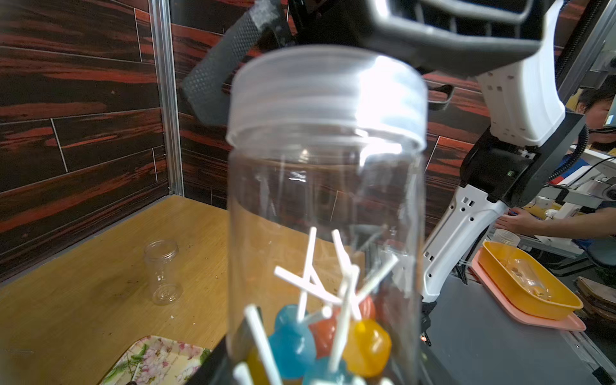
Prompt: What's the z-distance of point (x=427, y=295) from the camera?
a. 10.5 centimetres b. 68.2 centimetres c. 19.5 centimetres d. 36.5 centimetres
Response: d

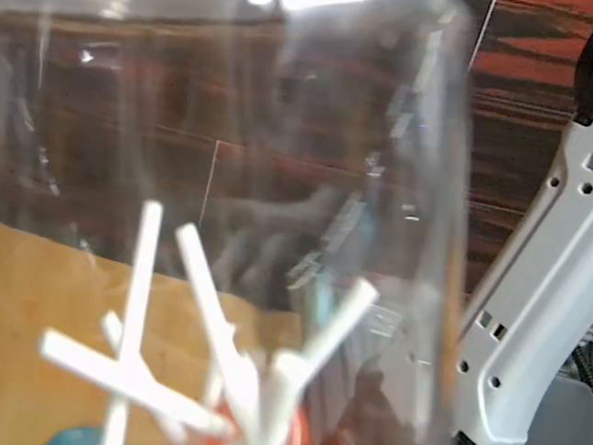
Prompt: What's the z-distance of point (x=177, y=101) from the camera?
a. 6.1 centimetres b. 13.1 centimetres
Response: a

